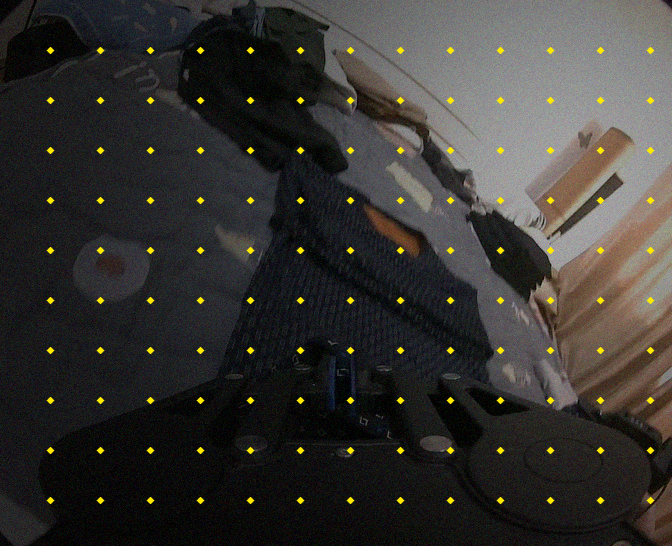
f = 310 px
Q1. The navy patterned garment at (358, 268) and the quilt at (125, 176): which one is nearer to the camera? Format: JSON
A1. {"result": "quilt"}

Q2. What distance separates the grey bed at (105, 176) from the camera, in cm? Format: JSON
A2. {"result_cm": 24.6}

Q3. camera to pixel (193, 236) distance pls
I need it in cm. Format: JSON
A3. {"result_cm": 28.5}

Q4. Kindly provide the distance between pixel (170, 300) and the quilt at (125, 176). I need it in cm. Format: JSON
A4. {"result_cm": 16.3}

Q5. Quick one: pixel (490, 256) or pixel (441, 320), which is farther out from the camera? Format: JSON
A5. {"result": "pixel (490, 256)"}

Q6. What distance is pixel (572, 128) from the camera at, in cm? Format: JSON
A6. {"result_cm": 164.9}

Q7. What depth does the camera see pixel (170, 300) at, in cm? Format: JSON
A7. {"result_cm": 22.8}

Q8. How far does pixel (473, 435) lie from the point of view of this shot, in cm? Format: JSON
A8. {"result_cm": 6.6}

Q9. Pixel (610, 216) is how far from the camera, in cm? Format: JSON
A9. {"result_cm": 145.4}

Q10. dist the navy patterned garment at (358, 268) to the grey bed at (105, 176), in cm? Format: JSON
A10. {"result_cm": 32.3}

